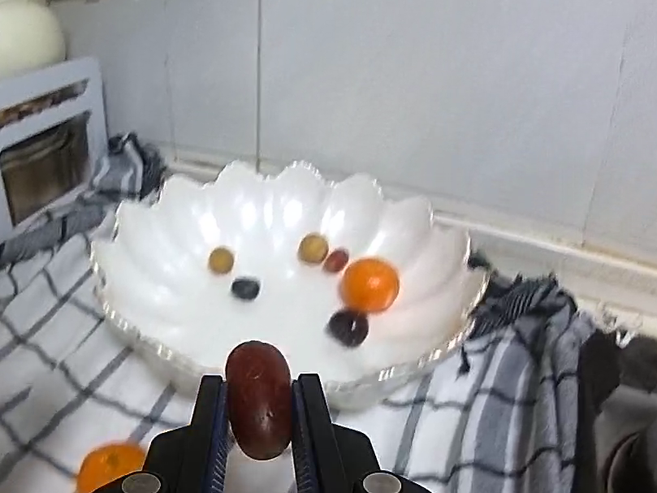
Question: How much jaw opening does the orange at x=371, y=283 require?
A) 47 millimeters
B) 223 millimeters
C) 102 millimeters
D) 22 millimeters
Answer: A

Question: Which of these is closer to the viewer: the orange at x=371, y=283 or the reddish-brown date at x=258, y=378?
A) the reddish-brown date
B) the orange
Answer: A

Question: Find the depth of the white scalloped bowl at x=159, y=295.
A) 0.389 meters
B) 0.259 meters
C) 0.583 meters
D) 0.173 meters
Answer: A

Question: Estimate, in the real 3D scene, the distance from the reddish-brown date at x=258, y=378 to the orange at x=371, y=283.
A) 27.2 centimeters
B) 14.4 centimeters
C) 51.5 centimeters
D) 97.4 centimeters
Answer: A

